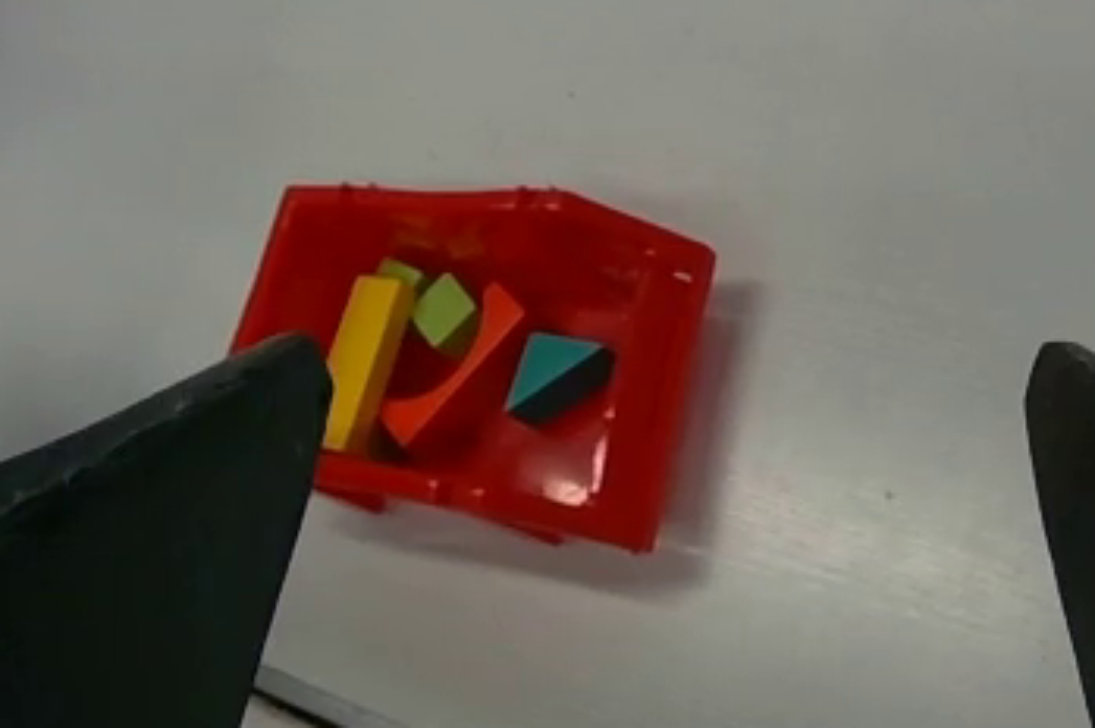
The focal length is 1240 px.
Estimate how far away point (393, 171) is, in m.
0.602
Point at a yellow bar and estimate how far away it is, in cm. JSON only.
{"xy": [368, 359], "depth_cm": 51.1}
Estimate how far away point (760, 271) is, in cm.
50.1
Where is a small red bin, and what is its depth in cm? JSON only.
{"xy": [666, 381], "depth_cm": 46.8}
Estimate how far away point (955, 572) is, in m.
0.423
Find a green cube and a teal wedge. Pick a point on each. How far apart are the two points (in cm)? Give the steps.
Green cube: pixel (443, 305), depth ≈ 52.2 cm
Teal wedge: pixel (556, 374), depth ≈ 48.8 cm
Difference across the image ≈ 5.8 cm
Depth difference = 52.2 - 48.8 = 3.4 cm
Straight-line distance = √(difference across the image² + depth difference²) = √(5.8² + 3.4²) = 6.7 cm
